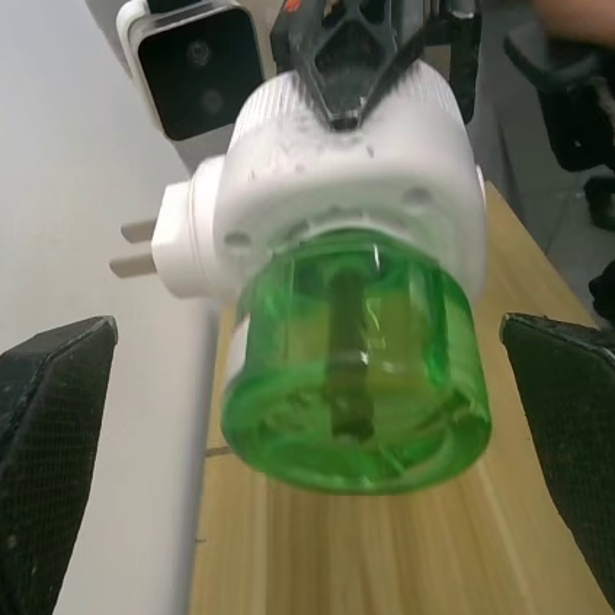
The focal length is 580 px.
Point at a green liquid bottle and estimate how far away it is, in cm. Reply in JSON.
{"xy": [356, 396], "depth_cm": 8.5}
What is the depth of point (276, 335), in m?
0.091
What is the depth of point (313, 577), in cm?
34.6
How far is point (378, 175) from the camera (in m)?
0.094
